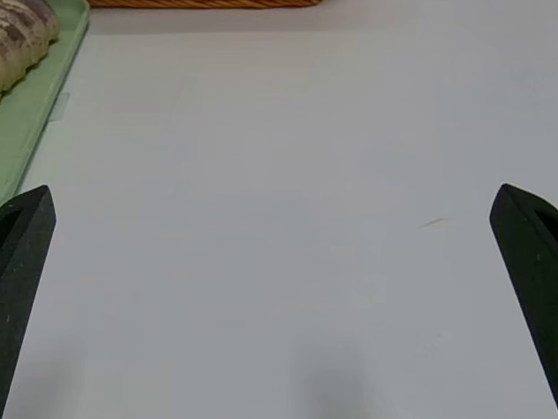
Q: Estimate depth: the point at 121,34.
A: 42 centimeters
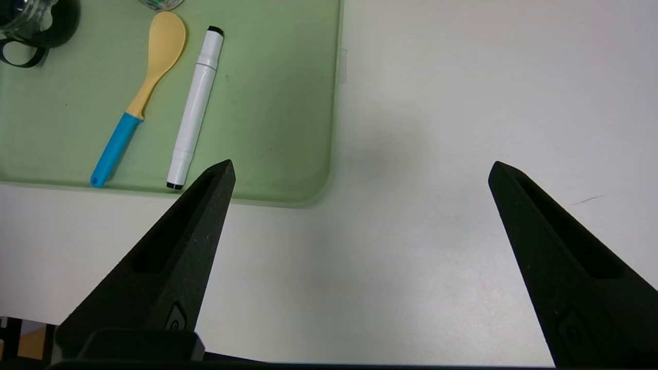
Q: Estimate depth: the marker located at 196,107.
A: 31 centimeters
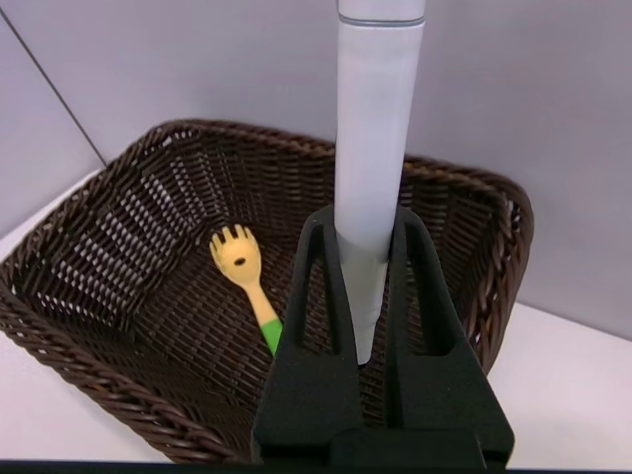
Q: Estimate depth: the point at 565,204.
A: 23 centimeters
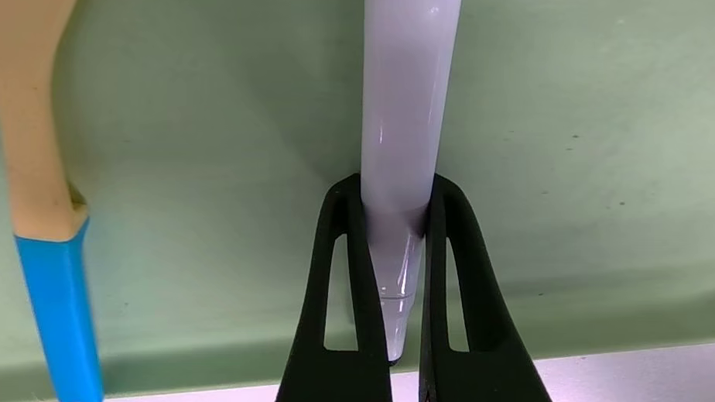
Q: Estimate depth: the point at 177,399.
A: 20 centimeters
